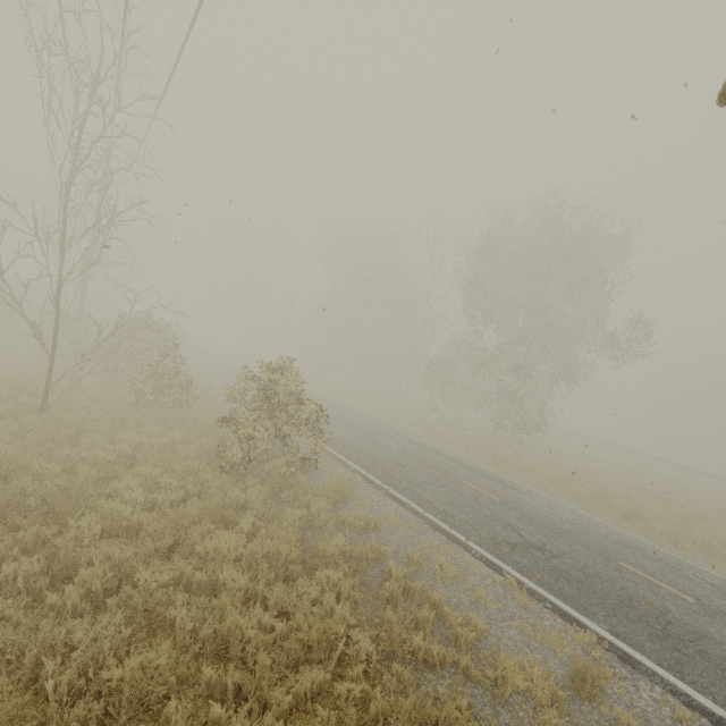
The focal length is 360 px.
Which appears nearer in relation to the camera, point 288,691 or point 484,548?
point 288,691

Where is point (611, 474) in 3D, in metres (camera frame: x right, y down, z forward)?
(15.42, 6.92, 22.48)

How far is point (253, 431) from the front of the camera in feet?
31.5

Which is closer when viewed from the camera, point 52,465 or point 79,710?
point 79,710

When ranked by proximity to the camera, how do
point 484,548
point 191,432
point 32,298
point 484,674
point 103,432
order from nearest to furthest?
point 484,674, point 484,548, point 103,432, point 191,432, point 32,298

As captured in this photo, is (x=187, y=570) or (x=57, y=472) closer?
(x=187, y=570)

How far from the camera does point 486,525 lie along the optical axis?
32.4ft

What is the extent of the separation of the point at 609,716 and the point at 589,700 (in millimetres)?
253

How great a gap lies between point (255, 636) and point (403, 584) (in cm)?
263

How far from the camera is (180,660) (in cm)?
447

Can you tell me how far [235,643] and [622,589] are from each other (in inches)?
328

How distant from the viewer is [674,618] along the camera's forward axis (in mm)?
7410

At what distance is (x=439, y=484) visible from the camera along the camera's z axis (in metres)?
12.3

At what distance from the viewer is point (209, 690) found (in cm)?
423

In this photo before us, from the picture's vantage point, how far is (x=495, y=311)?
2214 centimetres

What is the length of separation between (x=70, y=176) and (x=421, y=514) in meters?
13.1

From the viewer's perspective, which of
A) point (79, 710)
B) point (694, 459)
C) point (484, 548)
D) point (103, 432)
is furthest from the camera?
point (694, 459)

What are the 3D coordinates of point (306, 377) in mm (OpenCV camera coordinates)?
(-5235, 1322, 33844)

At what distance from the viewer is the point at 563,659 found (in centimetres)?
588

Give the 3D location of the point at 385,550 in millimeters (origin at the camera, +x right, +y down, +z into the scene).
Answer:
(460, 3901, 7543)

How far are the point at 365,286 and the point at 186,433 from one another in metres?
26.5
